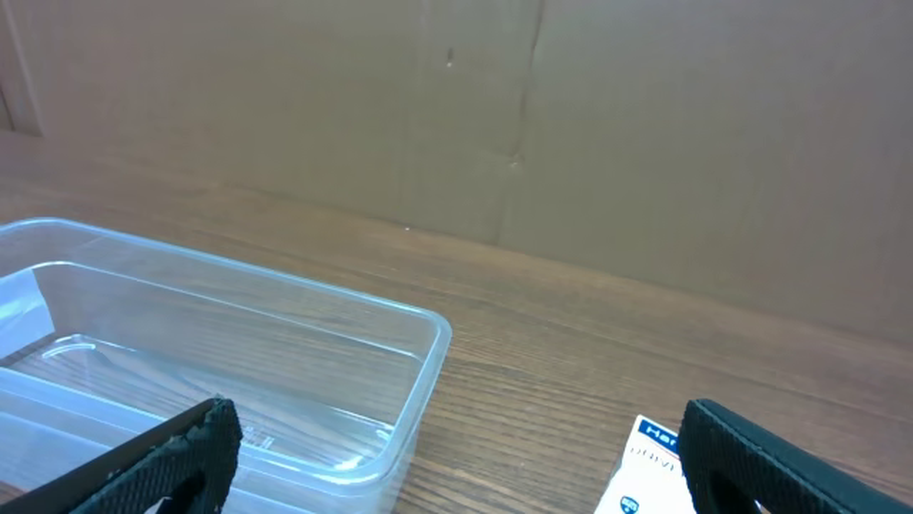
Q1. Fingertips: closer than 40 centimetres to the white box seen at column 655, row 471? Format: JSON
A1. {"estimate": true}

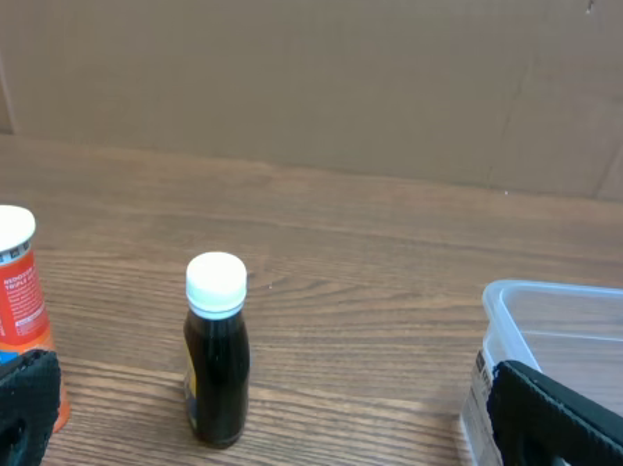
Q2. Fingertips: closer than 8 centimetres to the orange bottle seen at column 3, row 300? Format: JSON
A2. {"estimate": false}

